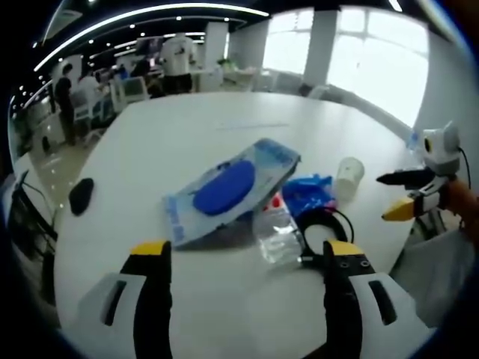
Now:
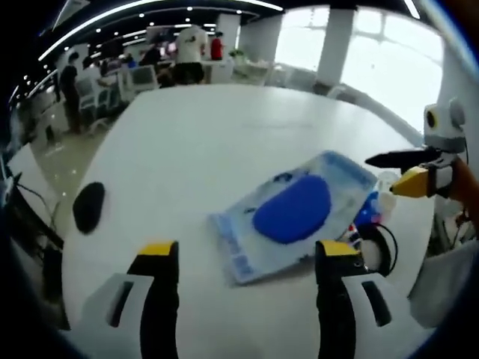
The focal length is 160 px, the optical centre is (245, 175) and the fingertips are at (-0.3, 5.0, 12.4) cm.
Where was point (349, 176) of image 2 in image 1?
[273, 158]
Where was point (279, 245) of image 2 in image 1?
[208, 217]
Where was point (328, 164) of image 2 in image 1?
[260, 149]
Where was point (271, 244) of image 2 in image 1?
[203, 217]
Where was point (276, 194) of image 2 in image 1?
[213, 179]
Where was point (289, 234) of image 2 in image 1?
[215, 208]
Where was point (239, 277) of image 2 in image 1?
[175, 242]
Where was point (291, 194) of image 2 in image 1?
[224, 177]
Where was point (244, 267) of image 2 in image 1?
[180, 235]
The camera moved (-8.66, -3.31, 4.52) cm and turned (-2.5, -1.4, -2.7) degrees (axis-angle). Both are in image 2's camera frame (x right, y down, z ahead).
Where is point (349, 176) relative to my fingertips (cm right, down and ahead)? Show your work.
In image 1: (273, 158)
Lens distortion: too large to triangulate
Depth by eye ≈ 17.2 cm
Right of the camera ≈ 13.3 cm
Down from the camera ≈ 0.2 cm
Offset = (right, down, depth) − fingertips = (13.3, 0.2, 17.2) − (-0.3, 5.0, 12.4) = (13.6, -4.8, 4.8) cm
Between the fingers? no
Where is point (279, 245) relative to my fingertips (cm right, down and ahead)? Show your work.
In image 1: (208, 217)
Lens distortion: too large to triangulate
Depth by eye ≈ 16.4 cm
Right of the camera ≈ 3.8 cm
Down from the camera ≈ 7.9 cm
Offset = (right, down, depth) − fingertips = (3.8, 7.9, 16.4) − (-0.3, 5.0, 12.4) = (4.1, 2.9, 4.0) cm
Between the fingers? no
